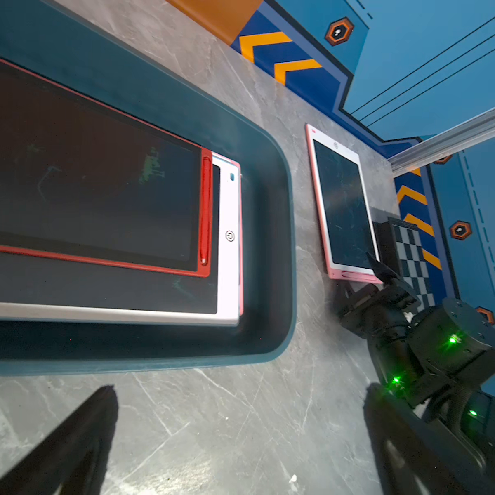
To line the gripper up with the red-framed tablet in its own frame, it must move 3 centimetres up.
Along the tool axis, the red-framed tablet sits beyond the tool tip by 17 centimetres.
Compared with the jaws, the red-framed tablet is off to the left.
